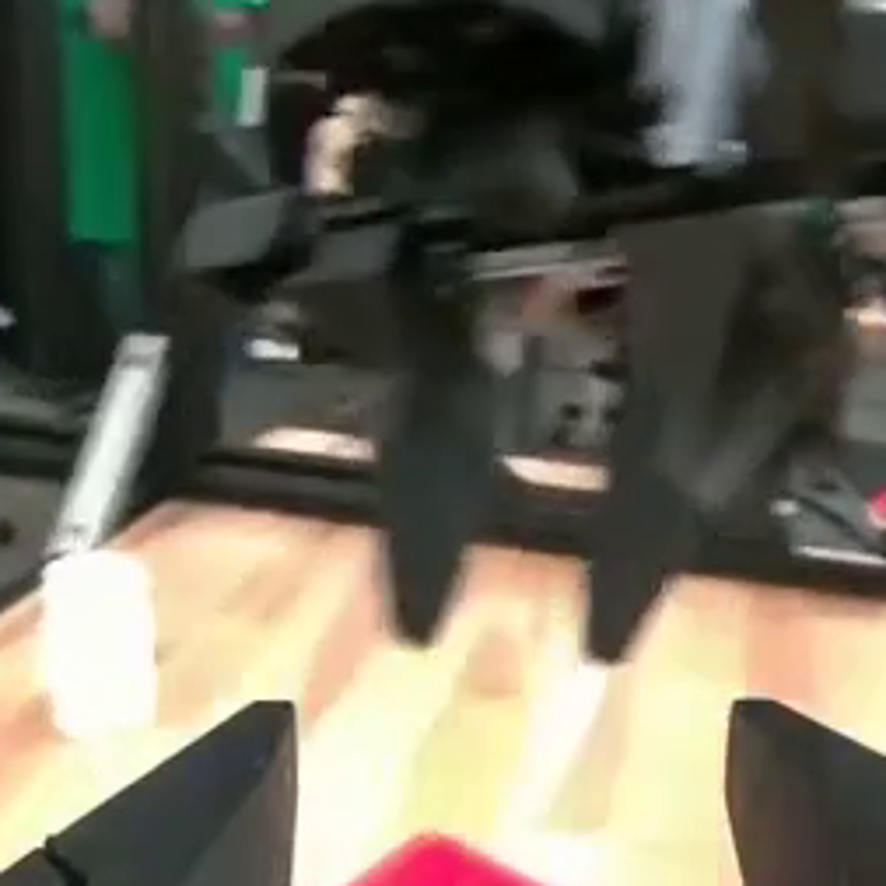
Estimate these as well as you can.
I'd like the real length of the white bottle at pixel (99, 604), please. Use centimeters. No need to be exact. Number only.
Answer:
8
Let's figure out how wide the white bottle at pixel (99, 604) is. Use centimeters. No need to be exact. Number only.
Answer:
4
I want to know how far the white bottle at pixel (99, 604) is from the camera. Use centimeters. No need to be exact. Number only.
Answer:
45
